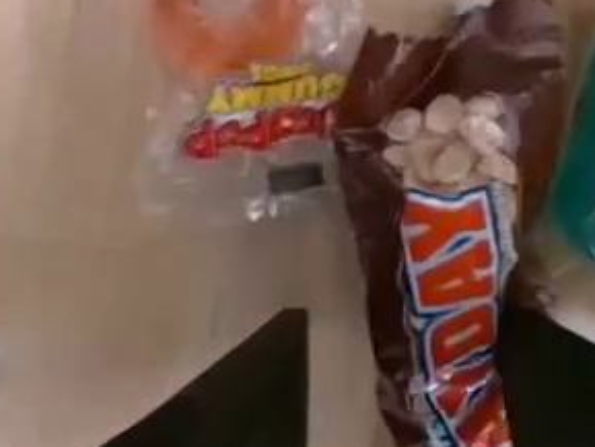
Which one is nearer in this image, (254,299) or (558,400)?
(558,400)

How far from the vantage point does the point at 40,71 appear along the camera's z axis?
97mm

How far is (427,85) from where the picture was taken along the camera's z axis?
0.303 ft

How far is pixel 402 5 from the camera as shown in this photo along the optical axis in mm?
105

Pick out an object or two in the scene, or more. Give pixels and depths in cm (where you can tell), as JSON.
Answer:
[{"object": "orange gummy-ring packet", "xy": [239, 46]}, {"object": "brown oblong candy bar", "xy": [451, 324], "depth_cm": 9.3}]

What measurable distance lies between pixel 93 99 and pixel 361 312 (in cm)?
5.6

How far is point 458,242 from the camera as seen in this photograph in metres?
0.089

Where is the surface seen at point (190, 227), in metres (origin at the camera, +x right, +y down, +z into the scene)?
(-0.017, 0.001, 0.107)

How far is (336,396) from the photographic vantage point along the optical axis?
0.394 ft

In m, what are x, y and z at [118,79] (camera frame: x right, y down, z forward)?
(-0.026, -0.021, 0.099)

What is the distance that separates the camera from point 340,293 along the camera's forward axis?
11.5cm

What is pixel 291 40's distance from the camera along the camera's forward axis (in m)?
0.100

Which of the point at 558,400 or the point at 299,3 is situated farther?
the point at 299,3

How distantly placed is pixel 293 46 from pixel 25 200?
0.149 feet

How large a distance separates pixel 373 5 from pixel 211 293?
0.053 meters

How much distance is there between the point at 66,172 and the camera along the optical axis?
3.99 inches
